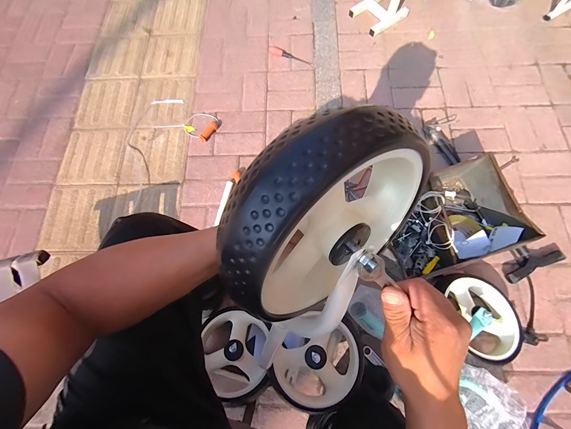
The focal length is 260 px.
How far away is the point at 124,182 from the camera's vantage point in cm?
93.3

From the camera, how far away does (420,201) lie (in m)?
0.77

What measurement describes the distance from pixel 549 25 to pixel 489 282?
1113mm

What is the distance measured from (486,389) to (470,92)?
99.4 centimetres

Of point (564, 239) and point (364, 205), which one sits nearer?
point (364, 205)

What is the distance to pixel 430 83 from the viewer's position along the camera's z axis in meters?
1.02

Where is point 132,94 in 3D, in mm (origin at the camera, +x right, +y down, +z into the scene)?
(-619, -484, 1048)

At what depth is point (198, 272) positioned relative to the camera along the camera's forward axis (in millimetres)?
312

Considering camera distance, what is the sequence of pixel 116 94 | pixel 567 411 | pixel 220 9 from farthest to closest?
pixel 220 9 > pixel 116 94 > pixel 567 411

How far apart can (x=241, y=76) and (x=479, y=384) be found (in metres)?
1.25

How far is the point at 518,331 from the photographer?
683 mm

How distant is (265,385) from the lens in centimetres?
67.0

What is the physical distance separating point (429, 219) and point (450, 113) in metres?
0.51

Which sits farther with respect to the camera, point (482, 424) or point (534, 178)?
point (534, 178)

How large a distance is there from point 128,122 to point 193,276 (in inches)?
37.34

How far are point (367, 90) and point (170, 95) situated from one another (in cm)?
77.8

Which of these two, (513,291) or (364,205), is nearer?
(364,205)

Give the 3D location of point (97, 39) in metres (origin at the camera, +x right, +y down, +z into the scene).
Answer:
(-0.792, -0.735, 1.093)

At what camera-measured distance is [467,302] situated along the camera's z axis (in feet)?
2.39

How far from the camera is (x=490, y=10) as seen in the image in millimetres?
1099

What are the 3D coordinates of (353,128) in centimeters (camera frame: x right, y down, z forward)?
(4.7, -6.0, 18.0)

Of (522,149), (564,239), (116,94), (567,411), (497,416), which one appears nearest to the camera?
(497,416)

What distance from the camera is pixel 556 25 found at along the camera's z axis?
3.457ft
